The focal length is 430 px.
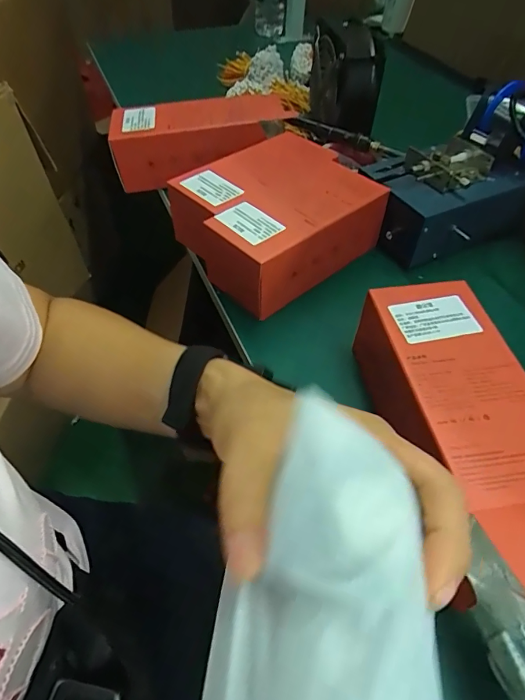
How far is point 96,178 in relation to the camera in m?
1.359

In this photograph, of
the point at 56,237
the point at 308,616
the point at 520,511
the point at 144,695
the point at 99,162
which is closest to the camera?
the point at 308,616

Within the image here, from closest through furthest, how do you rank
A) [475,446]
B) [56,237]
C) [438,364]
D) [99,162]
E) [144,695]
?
1. [475,446]
2. [438,364]
3. [144,695]
4. [56,237]
5. [99,162]

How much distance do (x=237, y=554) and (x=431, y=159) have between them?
45.9cm

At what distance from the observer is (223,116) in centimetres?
54.5

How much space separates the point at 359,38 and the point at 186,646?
2.470ft

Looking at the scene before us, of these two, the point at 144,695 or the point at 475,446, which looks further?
the point at 144,695

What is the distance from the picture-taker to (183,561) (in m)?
0.439

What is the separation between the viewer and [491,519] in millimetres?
232

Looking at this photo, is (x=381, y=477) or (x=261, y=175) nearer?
(x=381, y=477)

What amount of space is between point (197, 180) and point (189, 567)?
40.1 centimetres

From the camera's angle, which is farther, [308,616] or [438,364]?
[438,364]

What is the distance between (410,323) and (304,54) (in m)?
0.646

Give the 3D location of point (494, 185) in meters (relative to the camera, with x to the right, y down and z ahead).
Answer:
(0.254, -0.180, 0.471)

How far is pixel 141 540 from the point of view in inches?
17.49

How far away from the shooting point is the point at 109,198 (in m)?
1.428

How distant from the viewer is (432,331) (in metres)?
0.325

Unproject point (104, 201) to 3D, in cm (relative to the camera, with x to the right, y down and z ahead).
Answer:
(-52.5, -49.2, 142.8)

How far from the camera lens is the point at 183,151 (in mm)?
532

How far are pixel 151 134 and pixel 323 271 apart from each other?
0.927ft

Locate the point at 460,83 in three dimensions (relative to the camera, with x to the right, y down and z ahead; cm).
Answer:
(36.2, -48.8, 78.7)

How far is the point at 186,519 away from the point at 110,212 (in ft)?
4.013

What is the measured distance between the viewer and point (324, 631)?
0.122 meters
